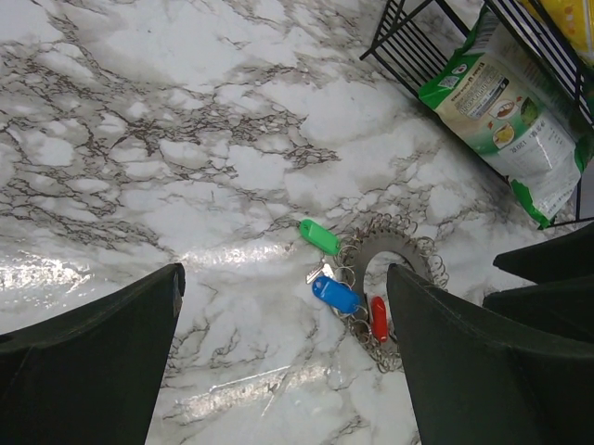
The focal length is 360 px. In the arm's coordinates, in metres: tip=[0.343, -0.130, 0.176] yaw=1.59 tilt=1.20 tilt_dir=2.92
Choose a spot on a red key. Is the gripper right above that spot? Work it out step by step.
Red key: at (378, 306)
Where the gripper would land: (183, 295)
Gap right in the image ~ 0.196 m
Gap up in the image ~ -0.004 m
Image right, in the arm's axes = (cos(yaw), sin(yaw)) = (cos(1.59), sin(1.59)) = (-0.019, 1.000)
Image up, in the arm's axes = (-sin(yaw), cos(yaw)) = (-1.000, -0.019)
Move = gap right * image right + gap up * image up = 0.196 * (-0.019, 1.000) + (-0.004) * (-1.000, -0.019) = (0.000, 0.196) m
Target = tip + move = (0.343, -0.130) + (0.000, 0.196) = (0.343, 0.066) m
Distance to move = sqrt(0.000**2 + 0.196**2) = 0.196 m
Lined up (within 0.02 m)? 0.196 >= 0.02, so no
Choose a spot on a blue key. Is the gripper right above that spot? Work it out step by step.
Blue key: at (335, 294)
Where the gripper would land: (183, 295)
Gap right in the image ~ 0.137 m
Gap up in the image ~ 0.006 m
Image right, in the arm's axes = (cos(yaw), sin(yaw)) = (cos(1.59), sin(1.59)) = (-0.019, 1.000)
Image up, in the arm's axes = (-sin(yaw), cos(yaw)) = (-1.000, -0.019)
Move = gap right * image right + gap up * image up = 0.137 * (-0.019, 1.000) + 0.006 * (-1.000, -0.019) = (-0.009, 0.137) m
Target = tip + move = (0.343, -0.130) + (-0.009, 0.137) = (0.334, 0.007) m
Distance to move = sqrt((-0.009)**2 + 0.137**2) = 0.137 m
Lined up (within 0.02 m)? 0.137 >= 0.02, so no
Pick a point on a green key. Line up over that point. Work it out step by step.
Green key: at (322, 238)
Where the gripper would land: (183, 295)
Gap right in the image ~ 0.126 m
Gap up in the image ~ 0.059 m
Image right, in the arm's axes = (cos(yaw), sin(yaw)) = (cos(1.59), sin(1.59)) = (-0.019, 1.000)
Image up, in the arm's axes = (-sin(yaw), cos(yaw)) = (-1.000, -0.019)
Move = gap right * image right + gap up * image up = 0.126 * (-0.019, 1.000) + 0.059 * (-1.000, -0.019) = (-0.061, 0.125) m
Target = tip + move = (0.343, -0.130) + (-0.061, 0.125) = (0.282, -0.005) m
Distance to move = sqrt((-0.061)**2 + 0.125**2) = 0.139 m
Lined up before moving (within 0.02 m)? 0.139 >= 0.02, so no
